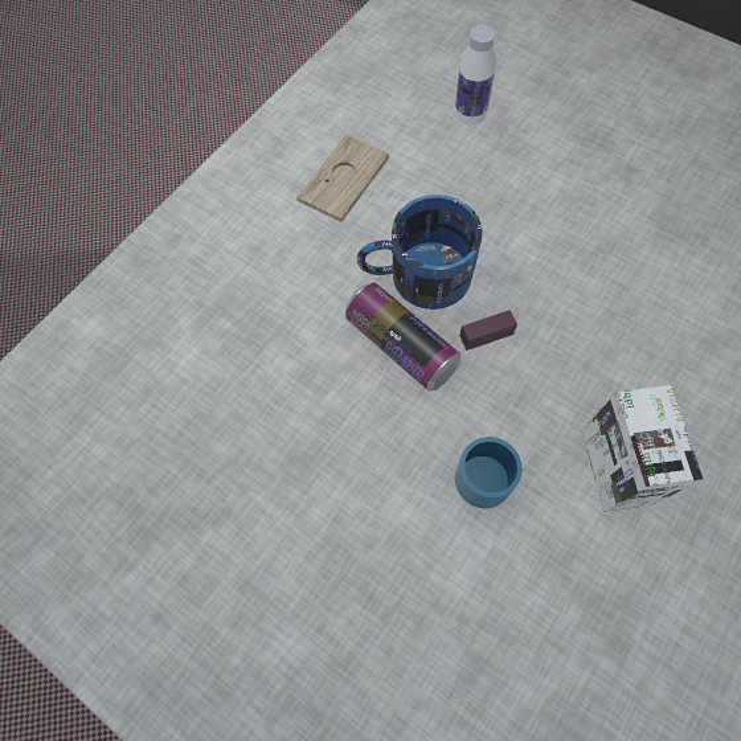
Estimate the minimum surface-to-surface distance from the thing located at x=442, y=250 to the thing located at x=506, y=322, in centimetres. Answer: approx. 4 cm
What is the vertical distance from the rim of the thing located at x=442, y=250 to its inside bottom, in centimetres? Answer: approx. 8 cm
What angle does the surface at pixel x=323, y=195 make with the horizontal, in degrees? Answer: approx. 0°
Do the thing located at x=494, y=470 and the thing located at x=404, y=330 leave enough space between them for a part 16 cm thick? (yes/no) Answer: no
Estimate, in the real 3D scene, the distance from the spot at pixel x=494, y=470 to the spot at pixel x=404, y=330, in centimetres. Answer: approx. 18 cm
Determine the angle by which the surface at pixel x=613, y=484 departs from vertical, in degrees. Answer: approx. 0°
